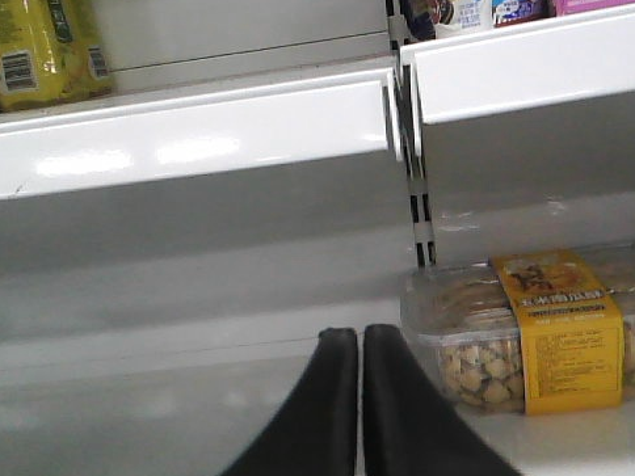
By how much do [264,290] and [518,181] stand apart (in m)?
0.273

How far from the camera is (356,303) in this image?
655 mm

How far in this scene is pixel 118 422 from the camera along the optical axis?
0.629 metres

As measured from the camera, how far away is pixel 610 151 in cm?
57.3

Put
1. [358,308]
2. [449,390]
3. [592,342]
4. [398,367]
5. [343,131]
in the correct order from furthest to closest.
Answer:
[358,308], [449,390], [592,342], [343,131], [398,367]

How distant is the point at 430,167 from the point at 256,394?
0.272 meters

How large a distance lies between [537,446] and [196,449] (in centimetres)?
27.8

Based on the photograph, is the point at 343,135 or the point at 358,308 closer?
the point at 343,135

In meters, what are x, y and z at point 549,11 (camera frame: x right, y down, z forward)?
(0.137, -0.135, 0.373)

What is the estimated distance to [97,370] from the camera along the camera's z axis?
2.357ft

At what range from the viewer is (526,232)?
609 mm

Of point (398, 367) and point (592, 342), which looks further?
point (592, 342)

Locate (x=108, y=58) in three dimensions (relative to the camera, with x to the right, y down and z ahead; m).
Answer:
(-0.193, -0.167, 0.609)

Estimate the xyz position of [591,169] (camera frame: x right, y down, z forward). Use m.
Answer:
(0.251, -0.063, 0.581)

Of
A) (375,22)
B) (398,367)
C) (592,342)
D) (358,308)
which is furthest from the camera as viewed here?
(358,308)

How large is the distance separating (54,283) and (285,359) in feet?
0.827

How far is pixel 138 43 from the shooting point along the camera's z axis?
604 millimetres

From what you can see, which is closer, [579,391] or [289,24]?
[579,391]

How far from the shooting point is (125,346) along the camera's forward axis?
0.707 metres

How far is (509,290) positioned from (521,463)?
0.132 metres

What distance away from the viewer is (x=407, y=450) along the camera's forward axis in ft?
0.254

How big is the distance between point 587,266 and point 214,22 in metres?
0.394

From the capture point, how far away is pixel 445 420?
85 mm
